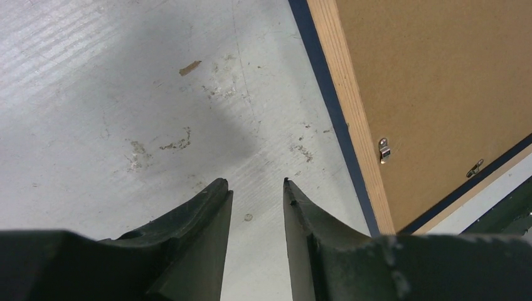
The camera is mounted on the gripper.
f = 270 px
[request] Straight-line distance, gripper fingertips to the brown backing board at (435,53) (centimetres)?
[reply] 15.8
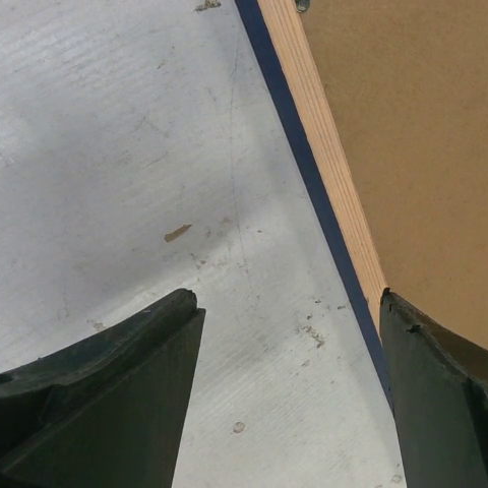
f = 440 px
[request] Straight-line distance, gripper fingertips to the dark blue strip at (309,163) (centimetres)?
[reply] 8.2
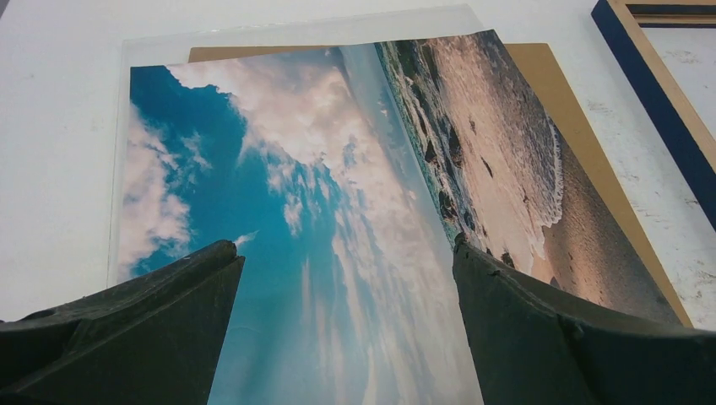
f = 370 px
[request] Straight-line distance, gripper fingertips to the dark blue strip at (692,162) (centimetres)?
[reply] 26.8
